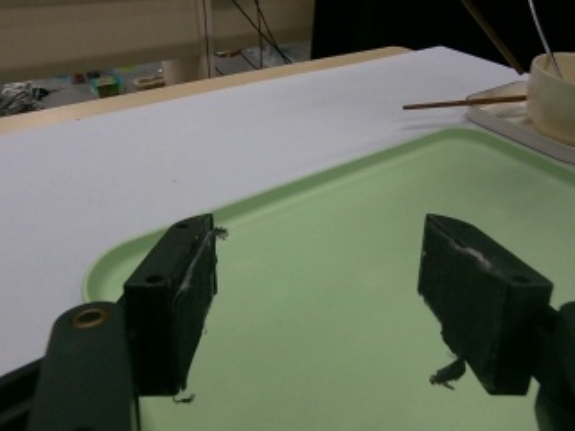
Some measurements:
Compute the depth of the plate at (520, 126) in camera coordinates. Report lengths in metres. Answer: Around 0.389 m.
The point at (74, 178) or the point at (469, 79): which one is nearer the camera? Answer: The point at (74, 178).
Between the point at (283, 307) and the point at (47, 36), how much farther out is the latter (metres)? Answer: Around 1.043 m.
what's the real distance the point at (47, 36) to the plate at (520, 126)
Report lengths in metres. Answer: Around 1.428 m.
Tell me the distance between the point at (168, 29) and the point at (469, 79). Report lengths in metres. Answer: Around 1.275 m.
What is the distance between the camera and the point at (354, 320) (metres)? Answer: Around 0.216 m.
